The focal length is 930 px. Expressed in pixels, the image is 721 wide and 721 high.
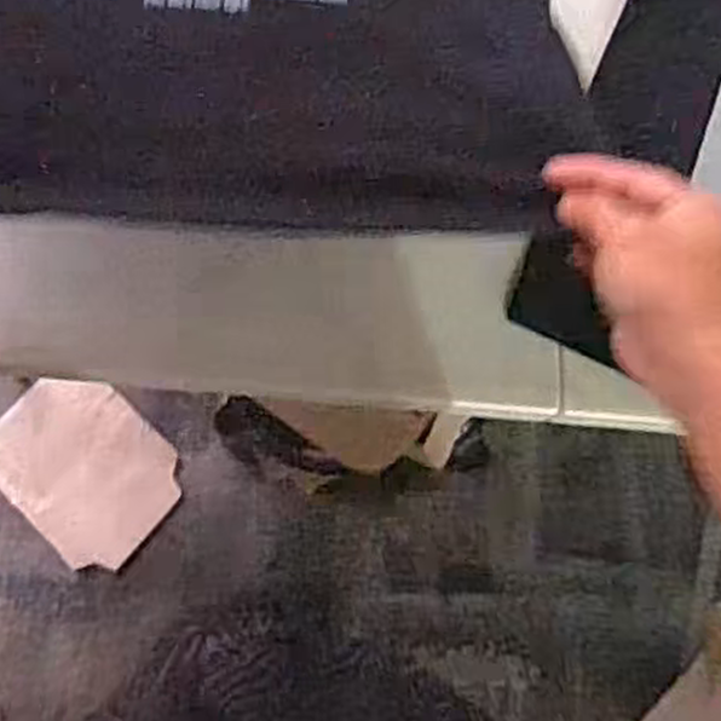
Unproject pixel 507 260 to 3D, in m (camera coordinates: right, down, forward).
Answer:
(0.102, -0.075, 0.674)

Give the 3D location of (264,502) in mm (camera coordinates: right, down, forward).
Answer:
(-139, 186, 1328)

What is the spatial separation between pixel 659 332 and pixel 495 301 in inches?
8.88

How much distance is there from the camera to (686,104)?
73.0 centimetres

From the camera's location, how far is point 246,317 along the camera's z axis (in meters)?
0.707

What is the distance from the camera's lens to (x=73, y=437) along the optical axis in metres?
1.316

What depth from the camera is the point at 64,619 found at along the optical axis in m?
1.301

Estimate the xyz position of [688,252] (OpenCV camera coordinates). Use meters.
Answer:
(0.156, -0.056, 0.465)

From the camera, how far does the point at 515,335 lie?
68.3 cm

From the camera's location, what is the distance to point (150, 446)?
52.38 inches

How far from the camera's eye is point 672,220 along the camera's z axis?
18.62 inches

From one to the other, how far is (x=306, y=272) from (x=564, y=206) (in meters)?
0.237

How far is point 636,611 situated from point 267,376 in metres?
0.898

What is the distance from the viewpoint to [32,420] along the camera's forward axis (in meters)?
1.313

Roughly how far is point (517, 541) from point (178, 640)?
1.610ft

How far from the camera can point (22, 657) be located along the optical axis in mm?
1291
